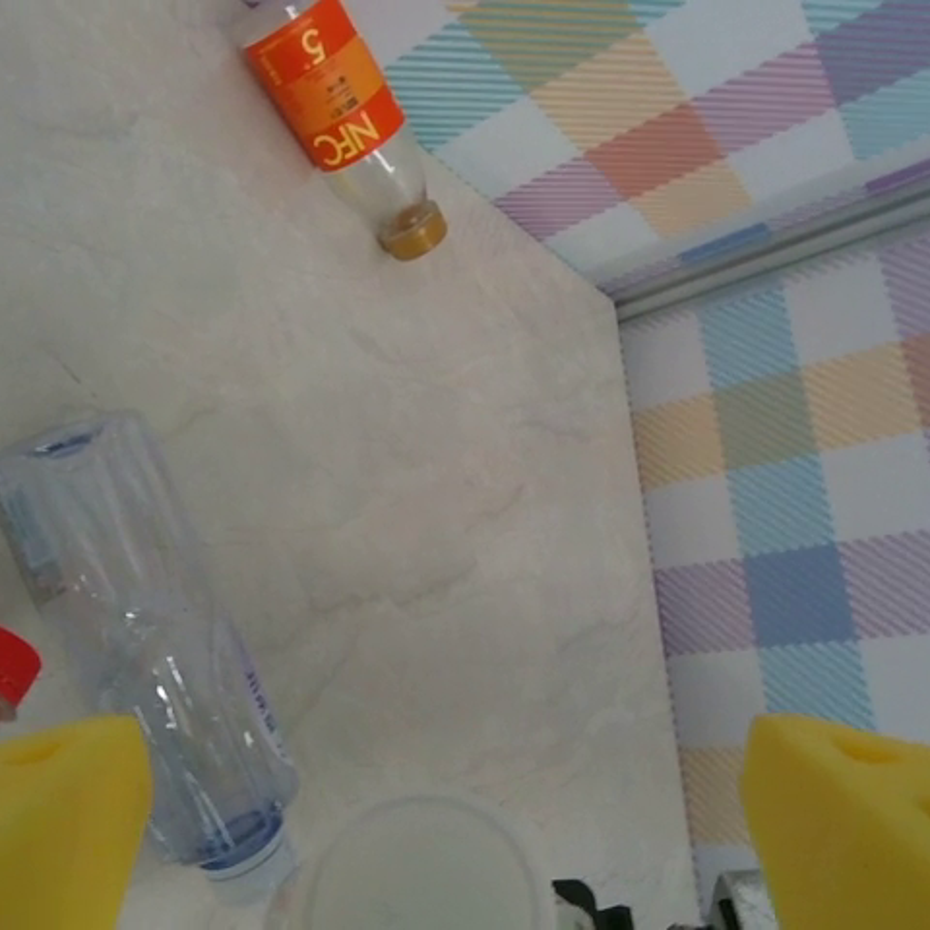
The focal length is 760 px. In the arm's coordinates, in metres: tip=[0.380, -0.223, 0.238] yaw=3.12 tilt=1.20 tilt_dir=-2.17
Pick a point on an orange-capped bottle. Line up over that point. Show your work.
Orange-capped bottle: pixel (301, 47)
Where the gripper would land: left of the image
Error right in the image ≈ 0.089 m
Error up in the image ≈ 0.353 m
Image right, in the arm's axes = (cos(yaw), sin(yaw)) = (cos(3.12), sin(3.12)) = (-1.000, 0.022)
Image up, in the arm's axes = (-sin(yaw), cos(yaw)) = (-0.022, -1.000)
Move = error right * image right + error up * image up = 0.089 * (-1.000, 0.022) + 0.353 * (-0.022, -1.000) = (-0.097, -0.351) m
Target = tip + move = (0.380, -0.223) + (-0.097, -0.351) = (0.283, -0.574) m
Distance to move = sqrt((-0.097)^2 + (-0.351)^2) = 0.364 m
Lined up before the move (within 0.02 m)? 0.364 >= 0.02, so no
